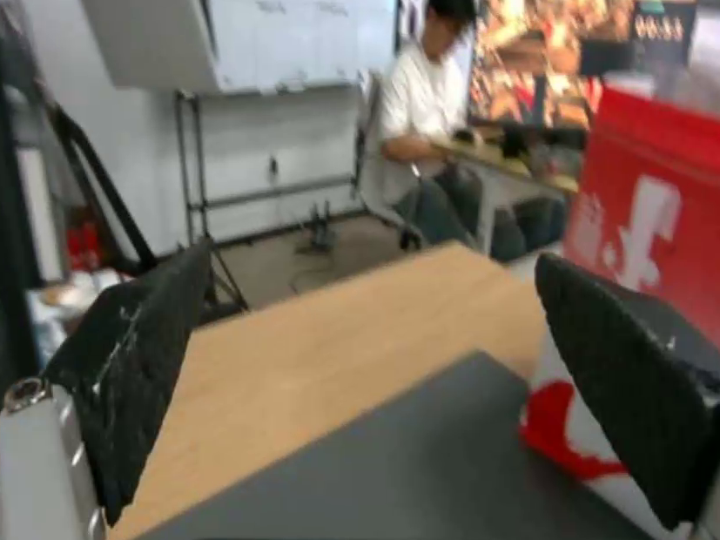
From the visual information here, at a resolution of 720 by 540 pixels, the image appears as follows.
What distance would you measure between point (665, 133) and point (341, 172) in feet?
10.73

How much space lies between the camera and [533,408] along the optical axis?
18.49 inches

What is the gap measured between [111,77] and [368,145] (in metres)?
1.18

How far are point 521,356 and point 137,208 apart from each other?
266.3 cm

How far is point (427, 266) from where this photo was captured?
83.1cm

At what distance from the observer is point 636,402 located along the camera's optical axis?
0.09m

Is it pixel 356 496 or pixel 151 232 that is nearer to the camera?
pixel 356 496

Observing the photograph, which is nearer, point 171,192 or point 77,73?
point 77,73

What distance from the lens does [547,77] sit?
1.39 meters

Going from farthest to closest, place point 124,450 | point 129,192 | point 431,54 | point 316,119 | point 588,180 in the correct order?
point 316,119
point 129,192
point 431,54
point 588,180
point 124,450

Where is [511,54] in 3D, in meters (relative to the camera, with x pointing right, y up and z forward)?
(0.493, 0.528, 1.402)

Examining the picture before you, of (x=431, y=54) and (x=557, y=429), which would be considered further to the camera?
(x=431, y=54)

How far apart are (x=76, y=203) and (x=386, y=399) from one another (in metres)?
2.59

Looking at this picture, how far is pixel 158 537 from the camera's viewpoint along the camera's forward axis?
0.36 meters

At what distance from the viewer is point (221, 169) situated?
2869mm

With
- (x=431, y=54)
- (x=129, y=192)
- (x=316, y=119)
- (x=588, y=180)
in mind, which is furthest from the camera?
(x=316, y=119)

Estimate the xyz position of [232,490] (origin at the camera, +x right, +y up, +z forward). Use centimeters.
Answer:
(-12.4, -16.1, 40.6)

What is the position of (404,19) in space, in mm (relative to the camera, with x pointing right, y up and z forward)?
(341, 1454, 3287)

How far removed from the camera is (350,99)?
3.33 m

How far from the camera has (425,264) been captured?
837mm

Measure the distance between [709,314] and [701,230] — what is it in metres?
0.04

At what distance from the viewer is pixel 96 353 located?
8.0cm

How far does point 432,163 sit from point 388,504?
1.65 metres
